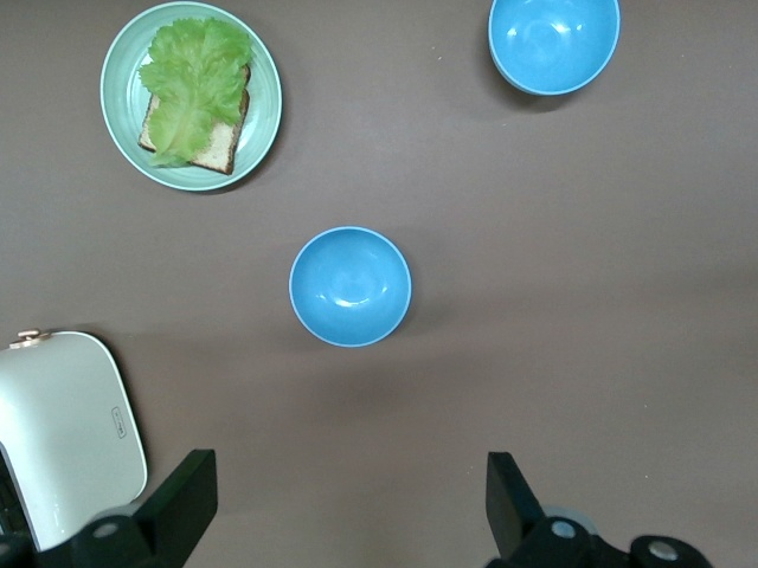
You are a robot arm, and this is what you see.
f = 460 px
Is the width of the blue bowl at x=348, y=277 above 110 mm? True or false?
True
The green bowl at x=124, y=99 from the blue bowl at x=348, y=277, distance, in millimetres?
329 mm
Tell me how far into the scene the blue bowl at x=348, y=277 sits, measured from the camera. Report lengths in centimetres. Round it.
55 cm
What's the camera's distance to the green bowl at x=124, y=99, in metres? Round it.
0.52 m
